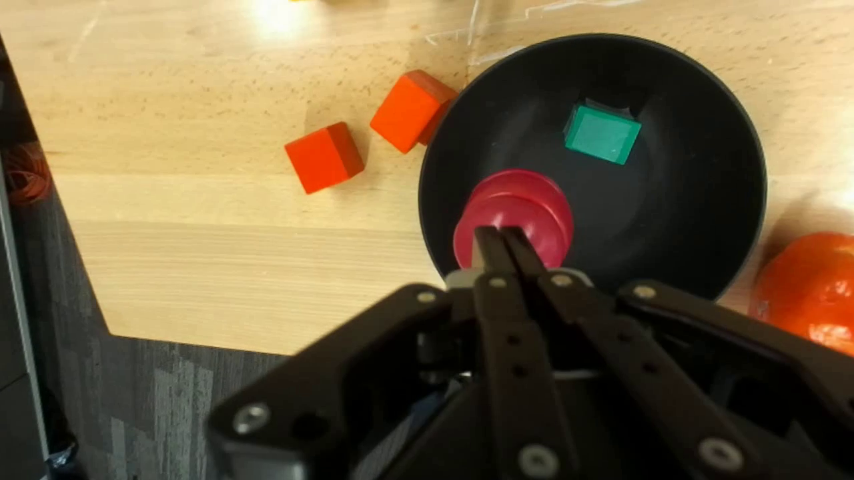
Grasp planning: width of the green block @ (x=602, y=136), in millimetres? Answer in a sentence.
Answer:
The width of the green block @ (x=602, y=136) is 24 mm.
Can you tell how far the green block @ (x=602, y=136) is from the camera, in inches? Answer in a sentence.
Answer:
The camera is separated from the green block @ (x=602, y=136) by 10.5 in.
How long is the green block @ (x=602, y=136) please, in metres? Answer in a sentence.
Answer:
At its longest, the green block @ (x=602, y=136) measures roughly 0.036 m.
